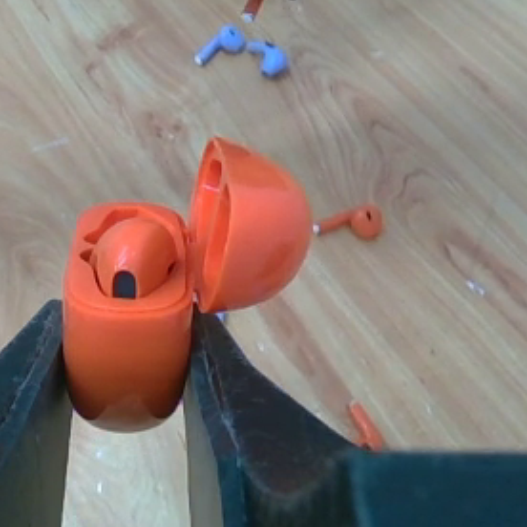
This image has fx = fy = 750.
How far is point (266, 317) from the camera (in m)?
0.34
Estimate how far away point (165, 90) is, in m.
0.44
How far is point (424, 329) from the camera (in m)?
0.33
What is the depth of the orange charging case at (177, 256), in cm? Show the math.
Real span ≈ 4.7 cm
Endpoints: (67, 380), (266, 158)
Apparent span = √((266 − 67)² + (380 − 158)²) = 298 px
Depth = focal length × real span / apparent span = 750 × 4.7 / 298 = 11.8 cm
